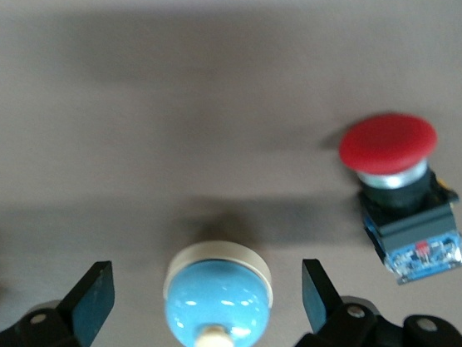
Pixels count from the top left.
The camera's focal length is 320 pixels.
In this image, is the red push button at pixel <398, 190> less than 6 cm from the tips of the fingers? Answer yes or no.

No.

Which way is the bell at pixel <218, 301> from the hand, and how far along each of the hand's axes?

0.5 cm to the right / 1.9 cm down / 0.1 cm back.

